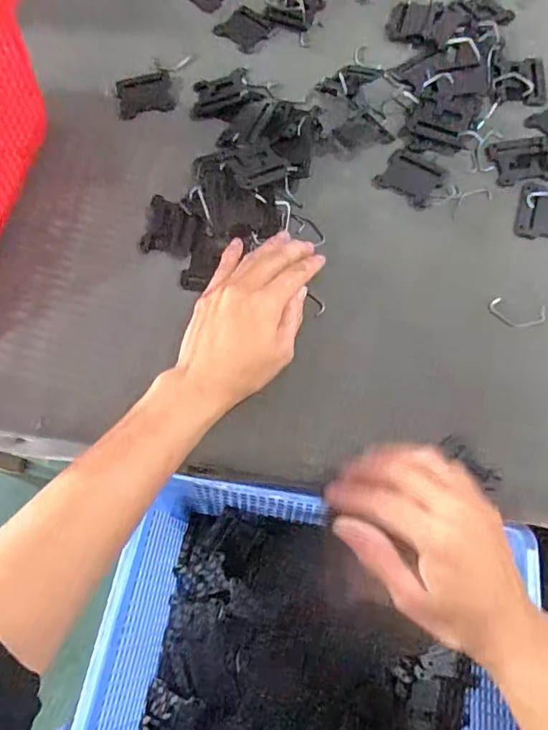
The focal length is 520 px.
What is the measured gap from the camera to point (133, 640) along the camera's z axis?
0.400m

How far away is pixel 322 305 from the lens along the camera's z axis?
398mm

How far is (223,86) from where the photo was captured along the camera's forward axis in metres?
0.482

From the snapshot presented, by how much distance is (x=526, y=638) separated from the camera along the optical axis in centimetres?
26.9

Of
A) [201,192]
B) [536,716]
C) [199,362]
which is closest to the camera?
[536,716]

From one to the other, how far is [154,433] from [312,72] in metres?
0.378

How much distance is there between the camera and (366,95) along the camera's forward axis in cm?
46.3

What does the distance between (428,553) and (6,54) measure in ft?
1.483

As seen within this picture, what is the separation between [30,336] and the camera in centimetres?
40.8

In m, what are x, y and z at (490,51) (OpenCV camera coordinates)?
(0.195, -0.282, 0.464)

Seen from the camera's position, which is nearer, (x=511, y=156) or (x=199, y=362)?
(x=199, y=362)

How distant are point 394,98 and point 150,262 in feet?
0.857

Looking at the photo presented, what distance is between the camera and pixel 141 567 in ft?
1.316

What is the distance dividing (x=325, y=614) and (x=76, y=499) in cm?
23.6

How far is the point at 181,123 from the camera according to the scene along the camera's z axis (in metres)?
0.468

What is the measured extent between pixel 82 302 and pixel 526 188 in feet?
1.229

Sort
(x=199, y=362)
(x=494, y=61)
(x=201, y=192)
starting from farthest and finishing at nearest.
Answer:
(x=494, y=61)
(x=201, y=192)
(x=199, y=362)

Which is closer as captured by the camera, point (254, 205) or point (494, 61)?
point (254, 205)

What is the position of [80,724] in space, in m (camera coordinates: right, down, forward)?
(-0.128, 0.237, 0.340)

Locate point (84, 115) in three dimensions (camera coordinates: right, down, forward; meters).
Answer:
(-0.174, -0.229, 0.474)

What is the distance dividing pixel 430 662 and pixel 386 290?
0.292m

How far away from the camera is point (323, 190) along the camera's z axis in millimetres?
436

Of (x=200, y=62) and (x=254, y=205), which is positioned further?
(x=200, y=62)
